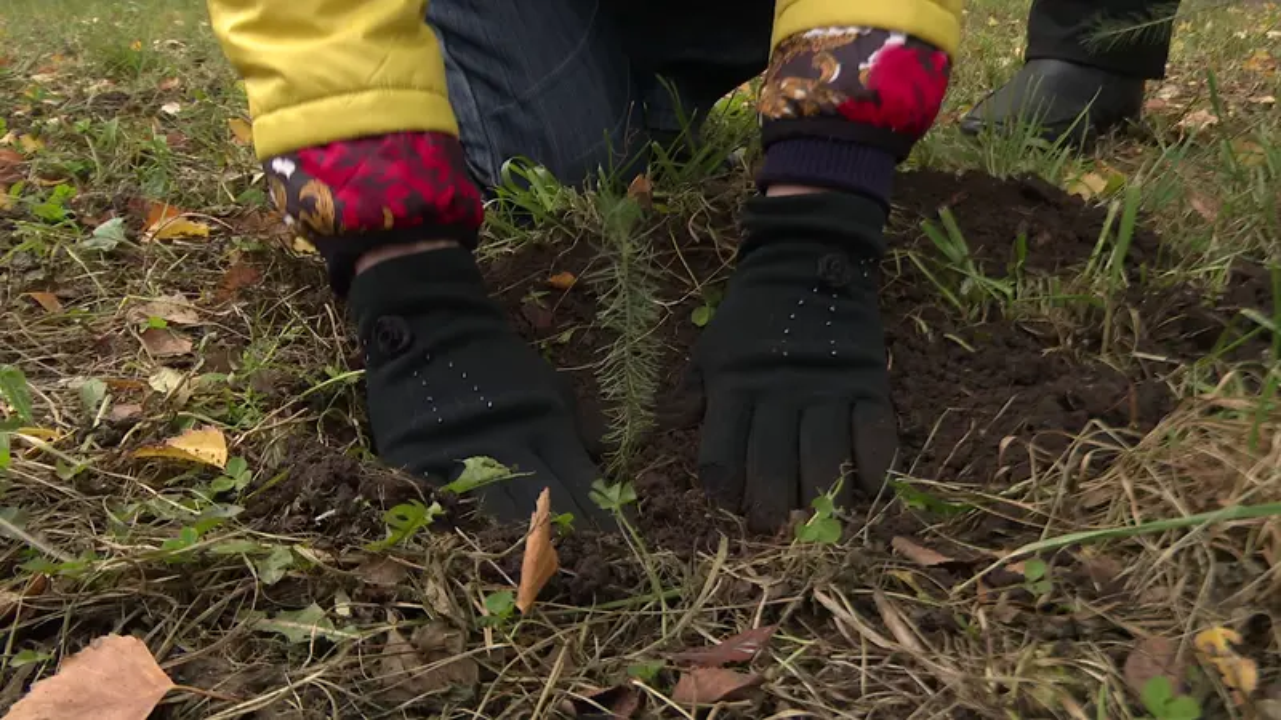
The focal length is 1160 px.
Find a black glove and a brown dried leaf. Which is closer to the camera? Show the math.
Black glove: pixel (796, 360), depth: about 70.9 cm
Brown dried leaf: pixel (537, 556), depth: about 57.5 cm
Comparison: 57.5 < 70.9
Closer to the camera: brown dried leaf
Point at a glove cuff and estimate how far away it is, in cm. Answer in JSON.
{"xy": [377, 196], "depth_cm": 69.5}
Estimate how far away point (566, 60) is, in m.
1.059
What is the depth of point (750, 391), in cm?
70.3
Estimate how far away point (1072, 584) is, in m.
0.554
